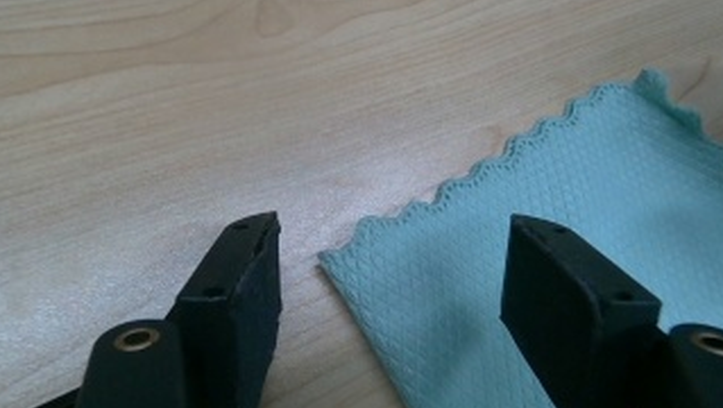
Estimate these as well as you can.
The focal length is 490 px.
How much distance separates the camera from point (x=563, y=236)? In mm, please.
approximately 87 mm

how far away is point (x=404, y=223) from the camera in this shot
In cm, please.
approximately 12.4 cm

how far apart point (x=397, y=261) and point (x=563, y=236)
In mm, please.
approximately 42 mm

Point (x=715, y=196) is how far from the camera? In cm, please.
approximately 15.1 cm

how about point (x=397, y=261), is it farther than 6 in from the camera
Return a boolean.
false

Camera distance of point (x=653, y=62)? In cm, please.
approximately 17.5 cm

